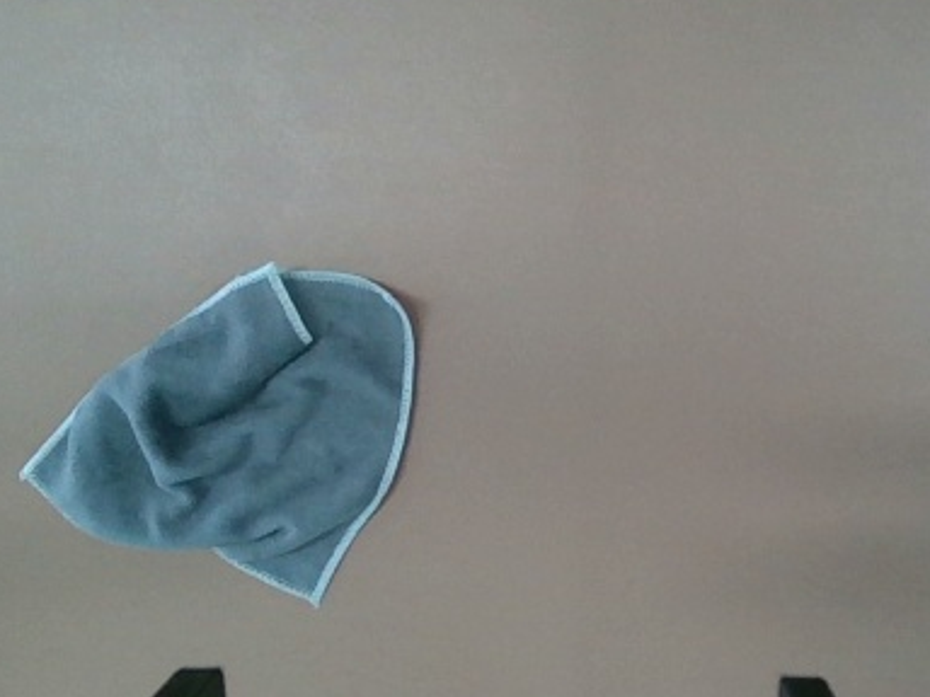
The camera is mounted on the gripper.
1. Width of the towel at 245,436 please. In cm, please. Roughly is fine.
roughly 18 cm
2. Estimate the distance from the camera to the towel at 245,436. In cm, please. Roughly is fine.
roughly 58 cm
